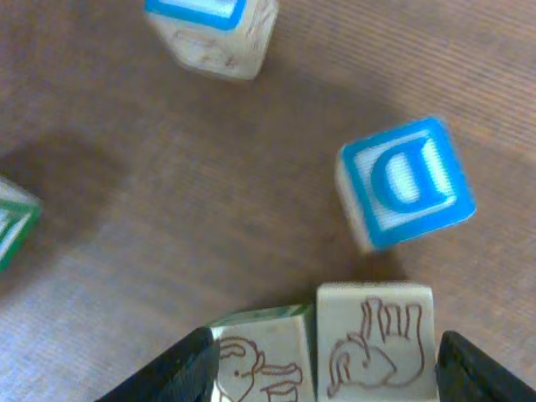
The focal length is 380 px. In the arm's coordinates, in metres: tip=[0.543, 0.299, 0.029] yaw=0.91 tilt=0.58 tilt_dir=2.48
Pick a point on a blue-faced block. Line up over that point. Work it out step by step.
Blue-faced block: pixel (406, 197)
Going straight down, the gripper lands at: (323, 348)
Error right in the image ≈ 0.022 m
Error up in the image ≈ 0.040 m
Image right, in the arm's axes = (cos(yaw), sin(yaw)) = (cos(0.91), sin(0.91)) = (0.614, 0.790)
Image up, in the arm's axes = (-sin(yaw), cos(yaw)) = (-0.790, 0.614)
Move = error right · image right + error up · image up = 0.022 · (0.614, 0.790) + 0.040 · (-0.790, 0.614) = (-0.018, 0.042) m
New position = tip + move = (0.543, 0.299) + (-0.018, 0.042) = (0.525, 0.341) m
Distance to move = √((-0.018)² + 0.042²) = 0.046 m
Lined up already (within 0.02 m)? 0.046 ≥ 0.02, so no
